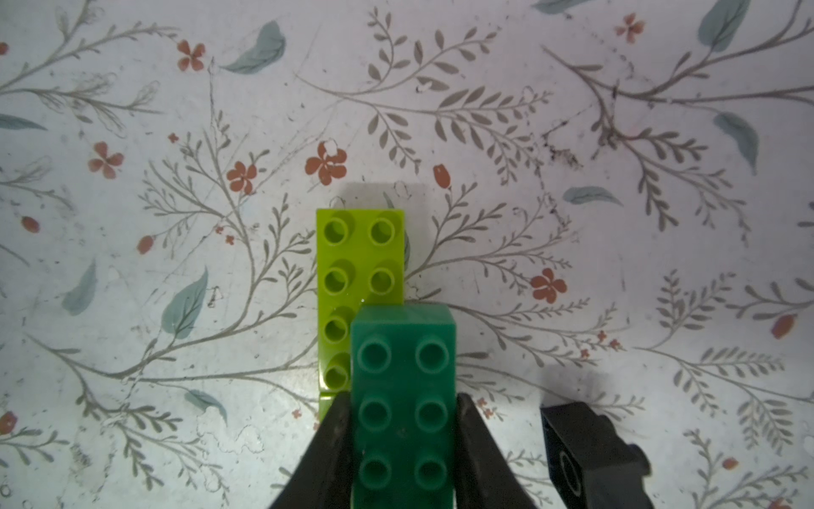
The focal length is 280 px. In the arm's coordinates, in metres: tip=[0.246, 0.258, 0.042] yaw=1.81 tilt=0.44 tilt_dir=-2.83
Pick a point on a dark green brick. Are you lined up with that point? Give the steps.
Dark green brick: at (403, 366)
Spot straight below the gripper: (405, 411)
Error right in the image ≈ 0.000 m
Error up in the image ≈ 0.020 m
Image right, in the arm's axes = (cos(yaw), sin(yaw)) = (cos(1.81), sin(1.81)) = (-0.237, 0.972)
Image up, in the arm's axes = (-sin(yaw), cos(yaw)) = (-0.972, -0.237)
Move = error right × image right + error up × image up = 0.000 × (-0.237, 0.972) + 0.020 × (-0.972, -0.237) = (-0.019, -0.005) m
Goal = tip + move = (0.246, 0.258) + (-0.019, -0.005) = (0.227, 0.253) m
Length of the move = √((-0.019)² + (-0.005)²) = 0.01965 m
Lined up (within 0.02 m)? 0.01965 < 0.02, so yes
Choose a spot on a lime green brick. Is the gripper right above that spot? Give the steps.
Lime green brick: at (358, 255)
Spot straight below the gripper: (405, 411)
Error right in the image ≈ -0.017 m
Error up in the image ≈ 0.047 m
Image right, in the arm's axes = (cos(yaw), sin(yaw)) = (cos(1.81), sin(1.81)) = (-0.237, 0.972)
Image up, in the arm's axes = (-sin(yaw), cos(yaw)) = (-0.972, -0.237)
Move = error right × image right + error up × image up = -0.017 × (-0.237, 0.972) + 0.047 × (-0.972, -0.237) = (-0.042, -0.028) m
Goal = tip + move = (0.246, 0.258) + (-0.042, -0.028) = (0.204, 0.230) m
Length of the move = √((-0.042)² + (-0.028)²) = 0.050 m
Lined up (within 0.02 m)? 0.050 ≥ 0.02, so no
